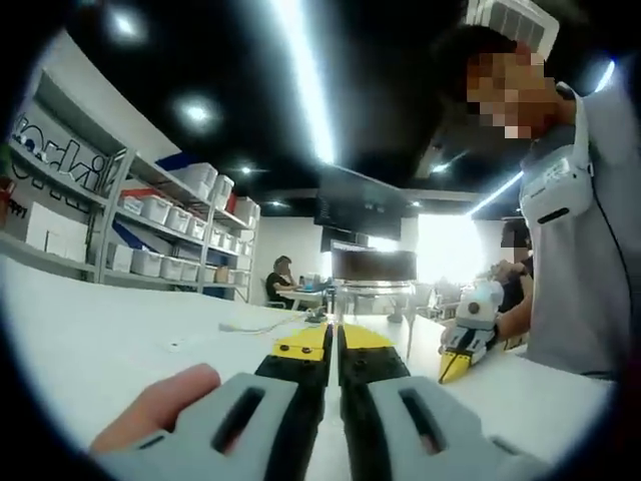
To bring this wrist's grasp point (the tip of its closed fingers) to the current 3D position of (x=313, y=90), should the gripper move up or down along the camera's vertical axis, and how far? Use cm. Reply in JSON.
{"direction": "up", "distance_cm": 151.0}

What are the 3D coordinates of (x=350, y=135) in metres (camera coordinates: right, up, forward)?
(0.332, 1.400, 2.776)

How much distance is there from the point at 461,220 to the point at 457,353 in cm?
522.8

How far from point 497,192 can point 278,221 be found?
4807 millimetres

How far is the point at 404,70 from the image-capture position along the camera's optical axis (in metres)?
1.605

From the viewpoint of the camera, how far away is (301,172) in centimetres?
371.1

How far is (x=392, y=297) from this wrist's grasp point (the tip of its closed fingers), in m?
0.078

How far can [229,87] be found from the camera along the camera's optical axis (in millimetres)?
1805

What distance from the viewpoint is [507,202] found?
370.6 cm

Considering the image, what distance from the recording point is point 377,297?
17.2cm

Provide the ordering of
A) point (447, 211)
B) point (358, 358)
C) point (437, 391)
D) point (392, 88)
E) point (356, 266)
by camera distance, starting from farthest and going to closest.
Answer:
point (447, 211) → point (392, 88) → point (356, 266) → point (358, 358) → point (437, 391)

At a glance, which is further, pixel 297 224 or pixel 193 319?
pixel 297 224

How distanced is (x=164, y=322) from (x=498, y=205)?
5888mm

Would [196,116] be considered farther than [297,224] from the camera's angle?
No

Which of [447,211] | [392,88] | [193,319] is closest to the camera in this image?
[193,319]

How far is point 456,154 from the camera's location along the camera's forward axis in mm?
2786

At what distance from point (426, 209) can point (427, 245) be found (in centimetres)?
82.9

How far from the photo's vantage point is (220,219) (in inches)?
120.81

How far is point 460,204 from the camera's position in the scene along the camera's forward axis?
412.1 centimetres

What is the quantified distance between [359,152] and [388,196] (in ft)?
7.087

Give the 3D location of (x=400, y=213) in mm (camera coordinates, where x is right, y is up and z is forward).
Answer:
(476, 131, 1312)

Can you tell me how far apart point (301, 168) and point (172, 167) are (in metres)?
2.167

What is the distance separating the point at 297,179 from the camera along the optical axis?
3.966 meters

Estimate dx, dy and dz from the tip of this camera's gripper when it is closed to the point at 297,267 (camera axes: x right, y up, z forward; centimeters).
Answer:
(-61.1, -65.1, 433.1)

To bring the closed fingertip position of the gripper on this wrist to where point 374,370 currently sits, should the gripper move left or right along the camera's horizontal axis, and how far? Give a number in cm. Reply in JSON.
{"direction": "right", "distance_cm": 2.2}

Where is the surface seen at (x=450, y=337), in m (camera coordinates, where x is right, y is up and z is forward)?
(0.217, -0.181, 0.293)

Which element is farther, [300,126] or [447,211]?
[447,211]
